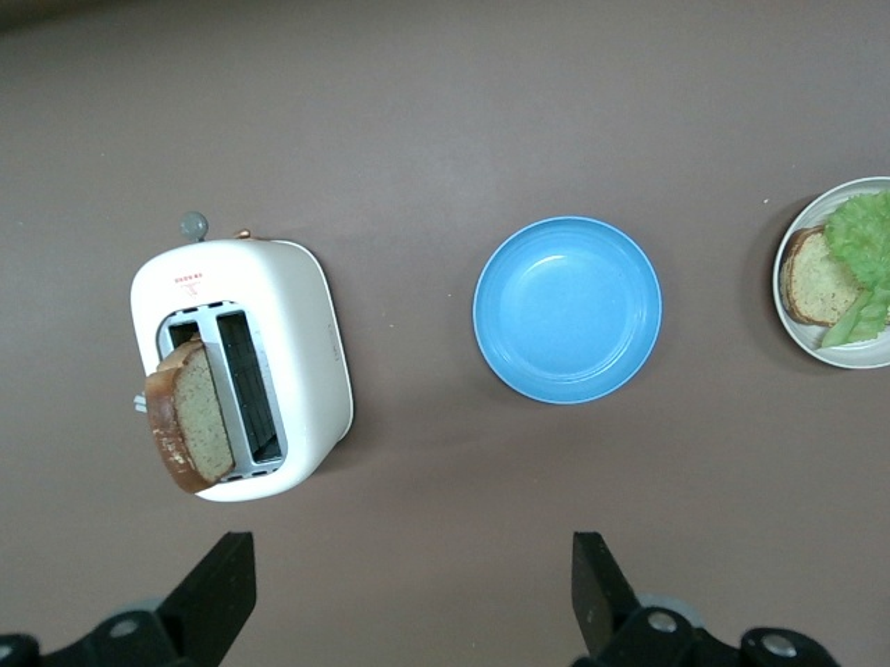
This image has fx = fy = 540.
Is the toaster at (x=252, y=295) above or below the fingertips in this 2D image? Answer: Above
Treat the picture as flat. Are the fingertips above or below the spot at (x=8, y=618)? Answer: Above
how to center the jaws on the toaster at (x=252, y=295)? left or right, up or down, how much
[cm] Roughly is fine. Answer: Left: 15 cm / up: 7 cm
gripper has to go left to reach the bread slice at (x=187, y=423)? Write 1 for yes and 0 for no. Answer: 1
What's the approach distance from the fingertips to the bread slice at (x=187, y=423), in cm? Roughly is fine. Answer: 23 cm
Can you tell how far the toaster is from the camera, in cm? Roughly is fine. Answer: 44 cm
